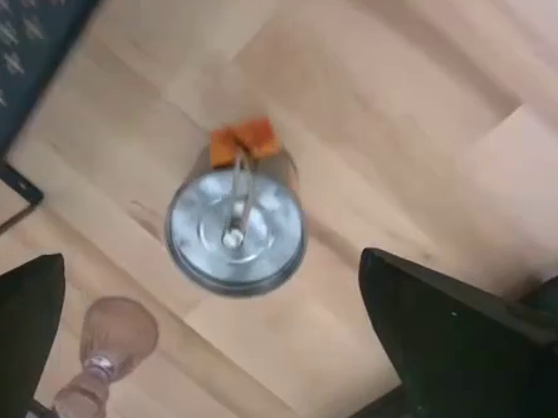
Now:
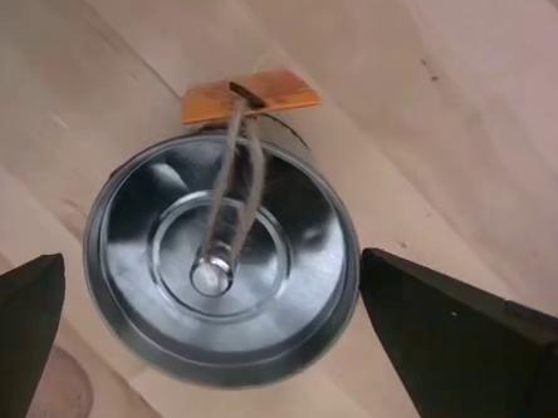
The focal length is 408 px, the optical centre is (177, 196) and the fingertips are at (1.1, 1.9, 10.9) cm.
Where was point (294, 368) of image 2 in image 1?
[280, 282]
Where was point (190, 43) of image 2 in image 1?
[206, 95]
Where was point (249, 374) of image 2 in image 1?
[257, 289]
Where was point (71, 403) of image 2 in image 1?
[142, 335]
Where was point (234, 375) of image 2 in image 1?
[249, 291]
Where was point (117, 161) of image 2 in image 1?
[169, 179]
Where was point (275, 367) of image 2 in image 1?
[270, 284]
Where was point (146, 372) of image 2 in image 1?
[199, 306]
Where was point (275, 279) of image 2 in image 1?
[266, 235]
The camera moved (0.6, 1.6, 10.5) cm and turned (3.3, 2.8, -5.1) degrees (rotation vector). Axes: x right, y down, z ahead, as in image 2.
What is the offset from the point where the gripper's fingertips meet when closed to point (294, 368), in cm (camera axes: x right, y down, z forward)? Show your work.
Same point in image 1: (280, 282)
Lens distortion: small
Without the rotation = (280, 282) rotated by (-3.3, -2.8, 5.1) degrees = (251, 314)
Shift in y = 314 - 368 = -54 px
Pixels from centre = 314 - 196 = 118 px
Depth = (focal length * move down - pixels from centre * move ahead) / shift = (408 * 1.6 - 118 * 10.5) / (-54) = (652.8 - 1239) / (-54) = -586.2 / (-54) = 10.9 cm
Right of the camera = (x - centre x) * depth / focal length = (294 - 177) * 10.9 / 408 = 3.1 cm
Down from the camera = (y - centre y) * depth / focal length = (368 - 196) * 10.9 / 408 = 4.6 cm
Offset = (right, down, depth) - fingertips = (3.1, 4.6, 10.9) - (1.1, 1.9, 10.9) = (2.0, 2.7, 0.0) cm
Between the fingers? no
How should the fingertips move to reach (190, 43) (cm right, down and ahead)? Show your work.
Same point in image 1: (206, 95)
Lens distortion: small
Without the rotation = (206, 95) rotated by (-3.3, -2.8, 5.1) degrees = (193, 122)
Shift in y = 122 - 43 = 79 px
Pixels from centre = 122 - 196 = -74 px
Depth = (focal length * move down - pixels from centre * move ahead) / shift = (408 * 1.6 - (-74) * 10.5) / 79 = (652.8 - (-777)) / 79 = 1429.8 / 79 = 18.1 cm
Right of the camera = (x - centre x) * depth / focal length = (190 - 177) * 18.1 / 408 = 0.6 cm
Down from the camera = (y - centre y) * depth / focal length = (43 - 196) * 18.1 / 408 = -6.8 cm
Offset = (right, down, depth) - fingertips = (0.6, -6.8, 18.1) - (1.1, 1.9, 10.9) = (-0.5, -8.7, 7.2) cm
Between the fingers? no
